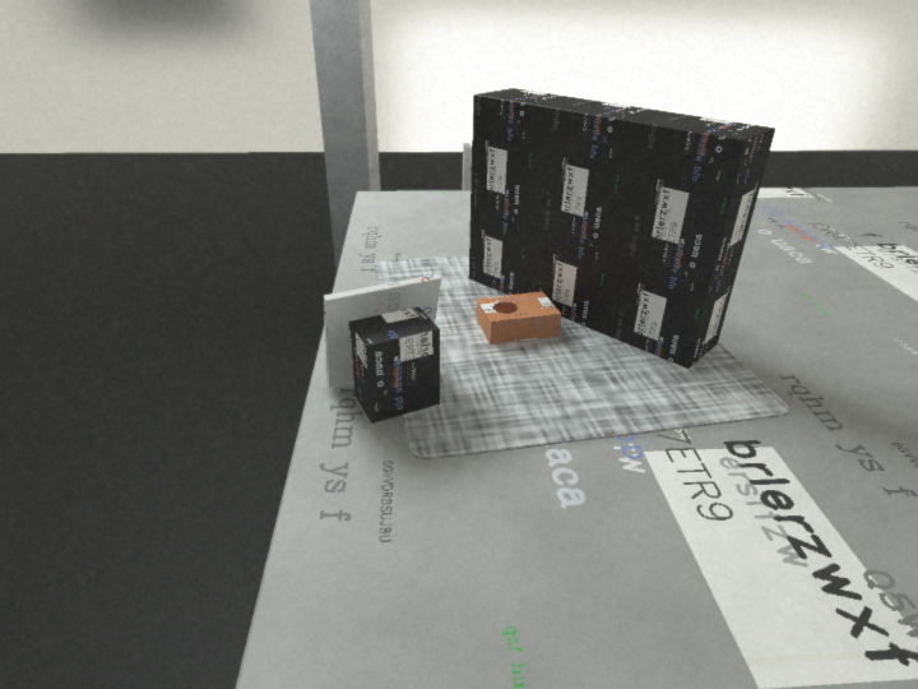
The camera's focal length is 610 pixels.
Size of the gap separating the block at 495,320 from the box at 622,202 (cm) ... 0.7
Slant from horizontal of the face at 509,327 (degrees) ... 89
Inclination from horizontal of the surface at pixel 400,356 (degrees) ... 90
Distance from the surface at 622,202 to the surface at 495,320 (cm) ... 14.3
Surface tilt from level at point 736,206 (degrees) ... 89
